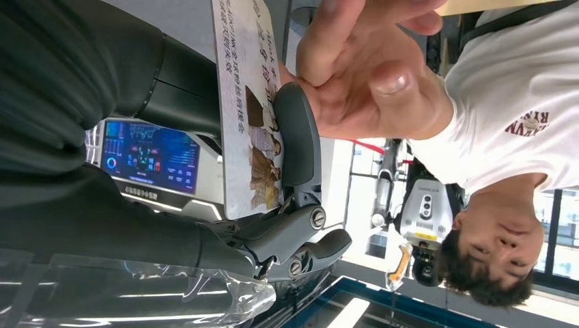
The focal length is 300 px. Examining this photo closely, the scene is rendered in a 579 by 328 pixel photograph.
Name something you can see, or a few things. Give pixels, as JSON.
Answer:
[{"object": "printed card", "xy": [246, 89]}]

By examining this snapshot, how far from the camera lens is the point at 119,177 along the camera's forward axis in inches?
258.82

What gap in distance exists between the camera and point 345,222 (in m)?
5.162

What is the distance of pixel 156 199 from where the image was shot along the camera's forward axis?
6.096 m

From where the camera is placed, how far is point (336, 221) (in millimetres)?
5049

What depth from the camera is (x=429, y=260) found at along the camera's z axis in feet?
5.875
